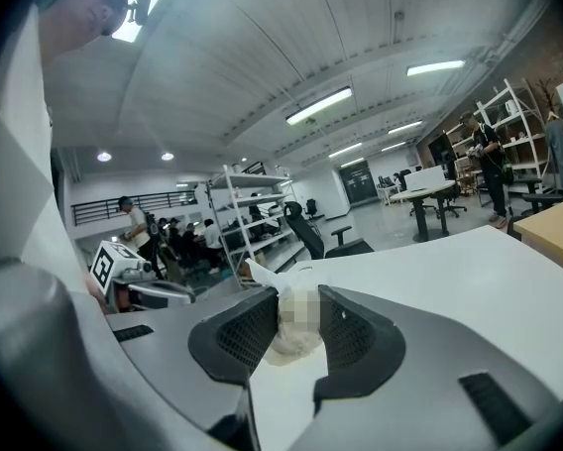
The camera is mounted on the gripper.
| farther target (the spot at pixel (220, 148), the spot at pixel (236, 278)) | spot at pixel (220, 148) |
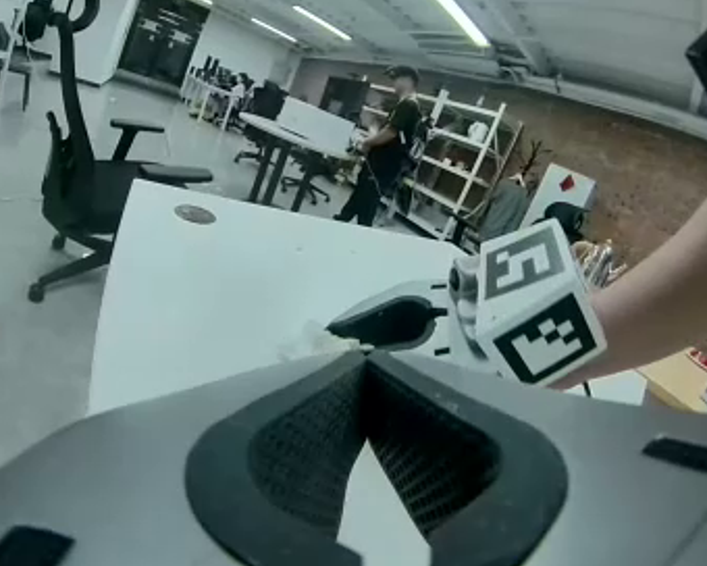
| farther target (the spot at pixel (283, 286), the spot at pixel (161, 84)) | spot at pixel (161, 84) |
